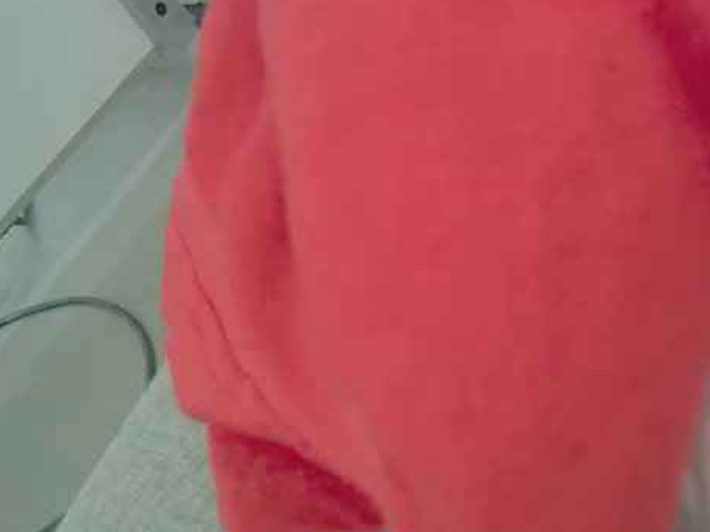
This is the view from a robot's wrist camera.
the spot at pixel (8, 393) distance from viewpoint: 71.8 cm
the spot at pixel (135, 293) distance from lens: 74.2 cm
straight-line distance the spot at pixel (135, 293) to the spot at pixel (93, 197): 14.6 cm
